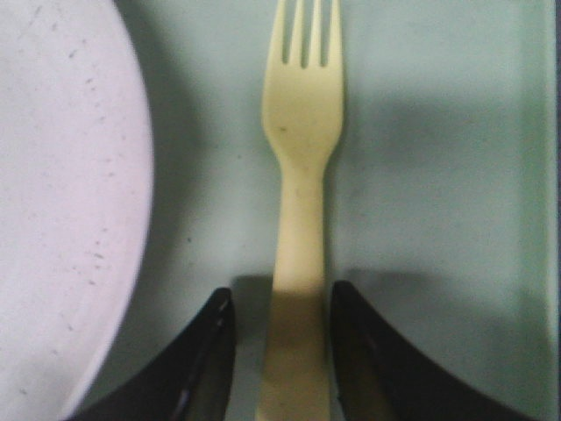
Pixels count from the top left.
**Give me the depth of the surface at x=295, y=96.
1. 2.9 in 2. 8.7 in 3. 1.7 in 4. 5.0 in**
4.

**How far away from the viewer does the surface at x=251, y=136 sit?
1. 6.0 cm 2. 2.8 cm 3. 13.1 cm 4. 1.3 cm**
3.

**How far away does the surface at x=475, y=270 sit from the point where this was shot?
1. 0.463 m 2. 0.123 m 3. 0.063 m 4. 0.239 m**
2.

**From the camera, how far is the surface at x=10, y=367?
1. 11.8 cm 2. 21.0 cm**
1.

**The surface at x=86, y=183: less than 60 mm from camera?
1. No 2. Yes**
1.

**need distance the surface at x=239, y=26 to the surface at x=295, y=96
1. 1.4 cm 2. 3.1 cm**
2.

